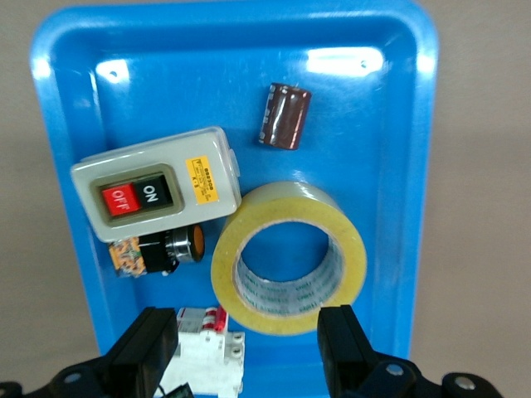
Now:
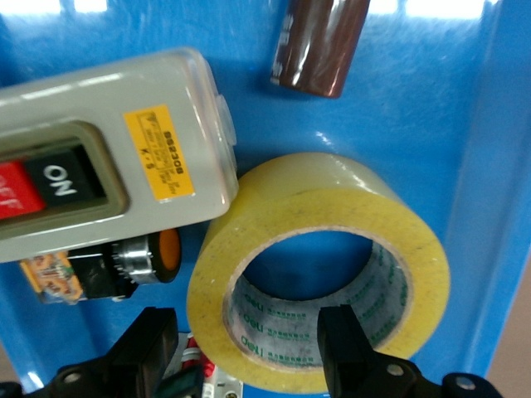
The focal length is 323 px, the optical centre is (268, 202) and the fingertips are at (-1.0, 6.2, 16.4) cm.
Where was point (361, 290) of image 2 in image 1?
[322, 271]
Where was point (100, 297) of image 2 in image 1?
[155, 271]
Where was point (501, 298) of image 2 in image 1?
[409, 269]
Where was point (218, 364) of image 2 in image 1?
[229, 311]
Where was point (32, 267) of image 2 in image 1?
[116, 252]
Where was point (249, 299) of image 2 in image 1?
[248, 278]
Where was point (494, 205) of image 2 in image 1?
[397, 209]
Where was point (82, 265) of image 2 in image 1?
[146, 250]
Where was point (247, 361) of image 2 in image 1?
[247, 310]
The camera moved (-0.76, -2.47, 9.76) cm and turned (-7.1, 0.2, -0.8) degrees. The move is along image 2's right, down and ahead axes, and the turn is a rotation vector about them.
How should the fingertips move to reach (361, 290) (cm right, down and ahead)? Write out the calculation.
Same point in image 1: (322, 271)
Lens distortion: small
With the camera's turn undone = (322, 271) rotated by (7.1, -0.2, 0.8) degrees = (319, 231)
Shift in y = 231 - 290 = -59 px
Pixels from centre = 231 - 202 = 29 px
Depth = (focal length × move down - pixels from centre × move ahead) / shift = (323 × (-2.47) - 29 × 9.76) / (-59) = (-797.81 - 283.04) / (-59) = -1080.85 / (-59) = 18.3 cm
Right of the camera = (x - centre x) × depth / focal length = (361 - 268) × 18.3 / 323 = 5.3 cm
Down from the camera = (y - centre y) × depth / focal length = (290 - 202) × 18.3 / 323 = 5.0 cm
From the fingertips = (right, down, depth) - fingertips = (5.3, 5.0, 18.3) - (-1.0, 6.2, 16.4) = (6.3, -1.2, 1.9) cm
Between the fingers? no
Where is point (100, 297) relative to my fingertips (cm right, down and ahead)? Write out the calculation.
Same point in image 1: (155, 271)
Lens distortion: small
With the camera's turn undone = (155, 271) rotated by (7.1, -0.2, 0.8) degrees = (155, 229)
Shift in y = 229 - 297 = -68 px
Pixels from centre = 229 - 202 = 27 px
Depth = (focal length × move down - pixels from centre × move ahead) / shift = (323 × (-2.47) - 27 × 9.76) / (-68) = (-797.81 - 263.52) / (-68) = -1061.33 / (-68) = 15.6 cm
Right of the camera = (x - centre x) × depth / focal length = (100 - 268) × 15.6 / 323 = -8.1 cm
Down from the camera = (y - centre y) × depth / focal length = (297 - 202) × 15.6 / 323 = 4.6 cm
From the fingertips = (right, down, depth) - fingertips = (-8.1, 4.6, 15.6) - (-1.0, 6.2, 16.4) = (-7.1, -1.6, -0.8) cm
Between the fingers? no
